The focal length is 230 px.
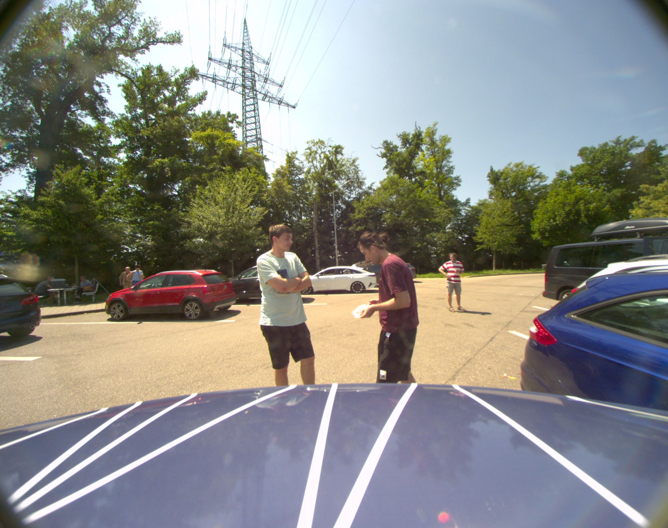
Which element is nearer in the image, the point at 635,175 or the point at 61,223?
the point at 61,223

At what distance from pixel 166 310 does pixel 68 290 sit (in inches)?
325

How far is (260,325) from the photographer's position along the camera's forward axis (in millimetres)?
2065

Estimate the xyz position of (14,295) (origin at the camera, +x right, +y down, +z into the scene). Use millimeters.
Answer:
(-7327, 660, 5360)

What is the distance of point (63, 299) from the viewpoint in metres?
11.0

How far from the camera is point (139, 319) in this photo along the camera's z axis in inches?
310

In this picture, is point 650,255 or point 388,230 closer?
point 650,255

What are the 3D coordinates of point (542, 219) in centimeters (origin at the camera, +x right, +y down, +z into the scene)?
(2306, -527, 2617)

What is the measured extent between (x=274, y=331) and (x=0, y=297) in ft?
26.3

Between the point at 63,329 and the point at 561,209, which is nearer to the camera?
the point at 63,329

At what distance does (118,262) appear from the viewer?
768 inches

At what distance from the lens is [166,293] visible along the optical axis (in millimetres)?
6910

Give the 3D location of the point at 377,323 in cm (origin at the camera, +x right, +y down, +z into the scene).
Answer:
(37, 49, 204)

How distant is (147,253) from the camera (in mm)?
19549

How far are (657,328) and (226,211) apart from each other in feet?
60.4

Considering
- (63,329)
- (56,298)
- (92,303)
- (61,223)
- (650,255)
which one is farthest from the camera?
(61,223)

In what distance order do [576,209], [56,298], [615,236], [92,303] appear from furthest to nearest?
[576,209] > [92,303] > [56,298] > [615,236]

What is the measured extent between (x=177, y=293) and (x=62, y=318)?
487 cm

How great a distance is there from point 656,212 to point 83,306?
31.7m

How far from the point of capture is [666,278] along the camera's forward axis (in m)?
2.91

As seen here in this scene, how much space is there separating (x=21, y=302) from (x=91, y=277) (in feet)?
53.9

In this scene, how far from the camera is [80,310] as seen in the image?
30.4 feet

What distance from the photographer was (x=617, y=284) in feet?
11.6
